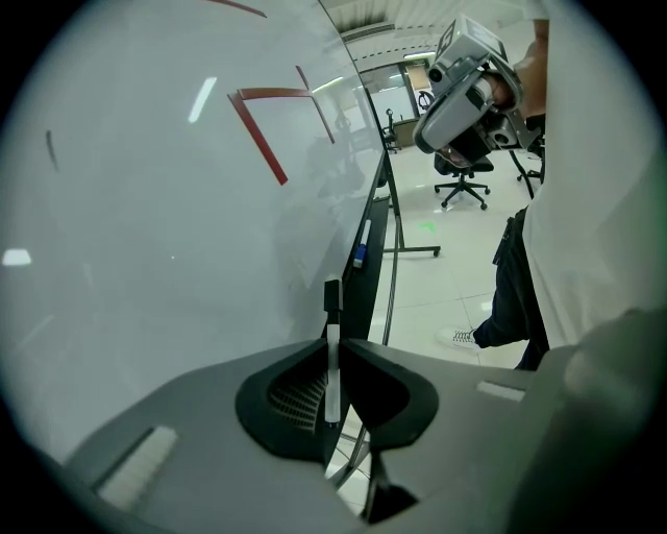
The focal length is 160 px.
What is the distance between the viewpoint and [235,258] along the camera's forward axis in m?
0.083

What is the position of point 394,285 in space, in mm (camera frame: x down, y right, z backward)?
(98, 274, -693)

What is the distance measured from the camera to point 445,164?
50.82 inches

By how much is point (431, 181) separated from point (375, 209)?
2434 mm

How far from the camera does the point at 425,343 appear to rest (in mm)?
779

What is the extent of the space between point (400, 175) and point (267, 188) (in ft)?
9.989

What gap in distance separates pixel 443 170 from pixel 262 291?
2.041 metres

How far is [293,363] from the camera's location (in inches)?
2.84

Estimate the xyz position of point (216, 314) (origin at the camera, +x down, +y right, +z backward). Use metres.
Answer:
(0.027, -0.064, -0.071)

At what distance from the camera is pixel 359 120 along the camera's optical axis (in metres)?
0.328

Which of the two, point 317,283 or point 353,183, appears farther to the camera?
point 353,183

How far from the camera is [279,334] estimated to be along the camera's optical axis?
0.110 metres

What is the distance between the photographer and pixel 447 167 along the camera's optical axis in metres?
1.305

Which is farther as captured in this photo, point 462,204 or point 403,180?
point 403,180

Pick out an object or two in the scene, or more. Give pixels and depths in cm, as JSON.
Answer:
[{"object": "marker tray", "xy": [374, 245], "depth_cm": 24.0}, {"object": "whiteboard marker", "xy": [331, 370], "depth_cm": 10.3}, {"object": "black cap", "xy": [331, 297], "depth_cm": 12.8}]

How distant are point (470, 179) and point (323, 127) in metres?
2.416

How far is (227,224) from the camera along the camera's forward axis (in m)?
0.079

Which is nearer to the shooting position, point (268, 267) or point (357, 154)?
point (268, 267)
